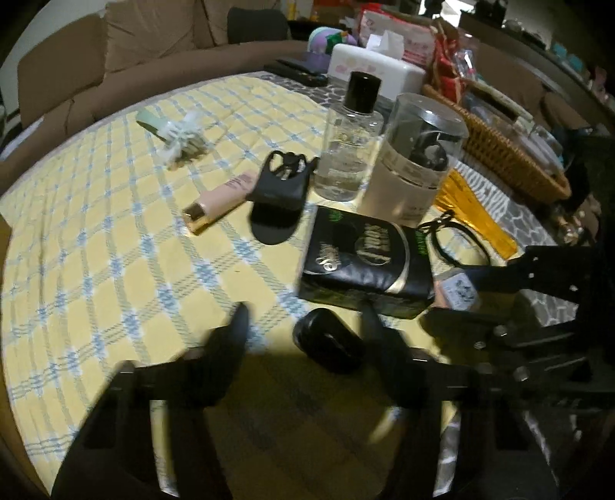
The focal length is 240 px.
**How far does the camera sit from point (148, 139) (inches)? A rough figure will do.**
About 9in.

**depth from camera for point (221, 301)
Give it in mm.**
Maybe 123mm.

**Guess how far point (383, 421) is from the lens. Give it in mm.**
Point (383, 421) sits about 91mm away.

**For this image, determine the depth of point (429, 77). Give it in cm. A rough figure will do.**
It's about 30cm away.

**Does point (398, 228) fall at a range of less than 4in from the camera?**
No.

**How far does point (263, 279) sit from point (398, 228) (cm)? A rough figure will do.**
Looks like 8cm.

